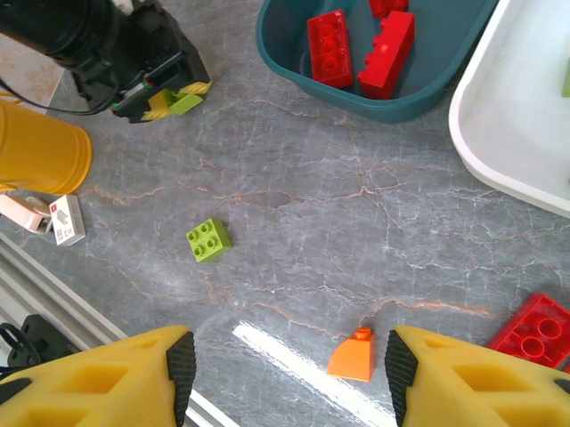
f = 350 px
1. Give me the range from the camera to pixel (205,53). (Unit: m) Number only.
0.384
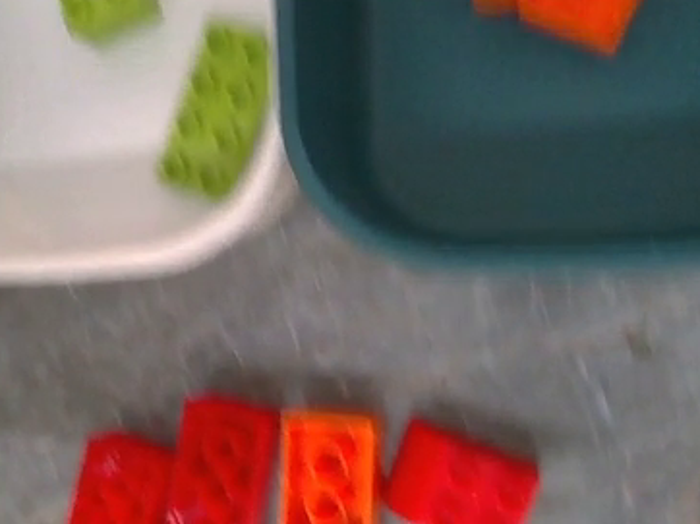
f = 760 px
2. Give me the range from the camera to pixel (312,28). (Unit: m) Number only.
0.227
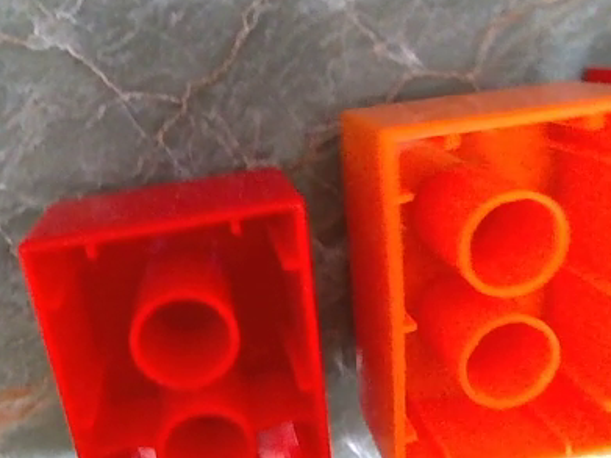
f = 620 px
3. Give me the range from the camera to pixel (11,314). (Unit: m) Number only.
0.088
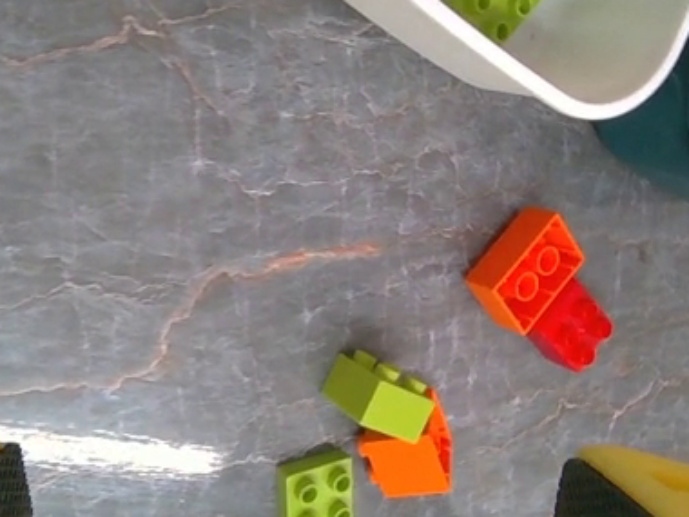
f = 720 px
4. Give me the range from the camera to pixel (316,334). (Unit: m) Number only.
0.296
